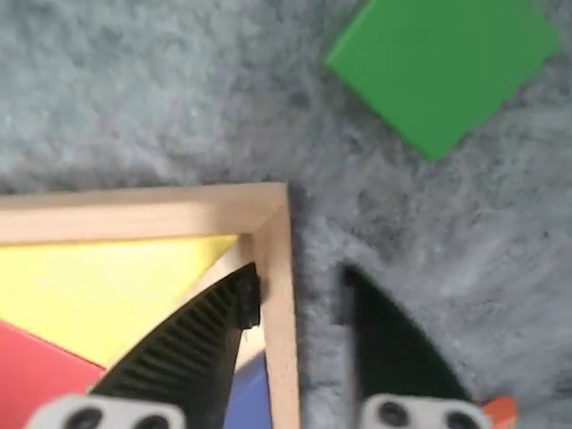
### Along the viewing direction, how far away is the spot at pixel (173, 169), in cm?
around 10.8 cm

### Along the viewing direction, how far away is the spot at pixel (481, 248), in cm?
around 12.1 cm

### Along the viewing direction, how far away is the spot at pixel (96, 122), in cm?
around 10.2 cm

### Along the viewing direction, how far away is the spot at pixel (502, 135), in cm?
around 10.2 cm

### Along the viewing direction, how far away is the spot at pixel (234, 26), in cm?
around 9.0 cm

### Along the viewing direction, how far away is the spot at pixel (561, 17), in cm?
around 8.9 cm

